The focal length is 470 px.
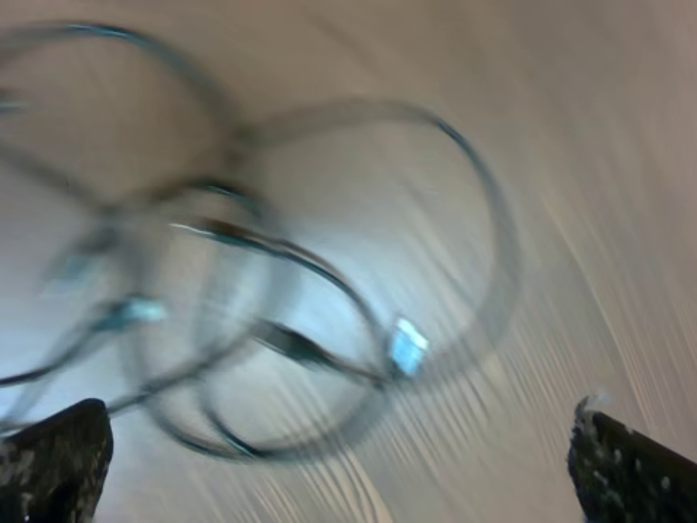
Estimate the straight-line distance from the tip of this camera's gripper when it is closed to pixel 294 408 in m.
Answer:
0.231

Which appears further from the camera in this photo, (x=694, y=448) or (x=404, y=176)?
(x=694, y=448)

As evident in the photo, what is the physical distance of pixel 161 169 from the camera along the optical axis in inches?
10.68

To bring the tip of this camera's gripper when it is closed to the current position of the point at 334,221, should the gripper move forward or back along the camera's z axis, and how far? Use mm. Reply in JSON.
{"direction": "forward", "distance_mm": 204}

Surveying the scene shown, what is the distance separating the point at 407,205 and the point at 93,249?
0.628 feet

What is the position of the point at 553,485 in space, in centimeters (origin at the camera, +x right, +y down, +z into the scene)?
(16.5, 18.0, 37.6)

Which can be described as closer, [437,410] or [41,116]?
[41,116]

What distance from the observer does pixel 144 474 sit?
0.978ft

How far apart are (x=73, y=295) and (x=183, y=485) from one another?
0.463 ft

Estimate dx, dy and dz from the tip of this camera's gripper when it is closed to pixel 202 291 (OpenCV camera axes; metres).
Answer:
(-0.088, -0.016, 0.193)

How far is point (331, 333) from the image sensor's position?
1.021 feet

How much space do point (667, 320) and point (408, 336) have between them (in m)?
0.220

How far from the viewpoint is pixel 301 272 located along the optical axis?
0.300 m

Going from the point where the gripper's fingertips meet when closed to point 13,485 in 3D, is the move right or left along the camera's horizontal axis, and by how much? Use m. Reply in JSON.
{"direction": "left", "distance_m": 0.048}

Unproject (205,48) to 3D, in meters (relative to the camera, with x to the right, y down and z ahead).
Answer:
(-0.081, -0.121, 0.267)

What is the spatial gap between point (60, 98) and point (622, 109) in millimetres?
362

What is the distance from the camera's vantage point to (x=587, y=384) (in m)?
0.367

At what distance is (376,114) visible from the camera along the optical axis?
0.295 meters

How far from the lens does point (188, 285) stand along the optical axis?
0.936 feet

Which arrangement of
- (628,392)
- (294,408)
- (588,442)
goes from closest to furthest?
(588,442) → (294,408) → (628,392)

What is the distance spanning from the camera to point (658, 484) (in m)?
0.070

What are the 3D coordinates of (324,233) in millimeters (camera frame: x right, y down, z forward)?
(-15, -18, 299)

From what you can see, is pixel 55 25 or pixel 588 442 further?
pixel 55 25

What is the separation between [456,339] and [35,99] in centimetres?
29.5

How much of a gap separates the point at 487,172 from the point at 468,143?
0.024 metres

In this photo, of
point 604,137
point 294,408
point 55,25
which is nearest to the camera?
point 55,25

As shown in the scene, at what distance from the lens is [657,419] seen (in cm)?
38.9
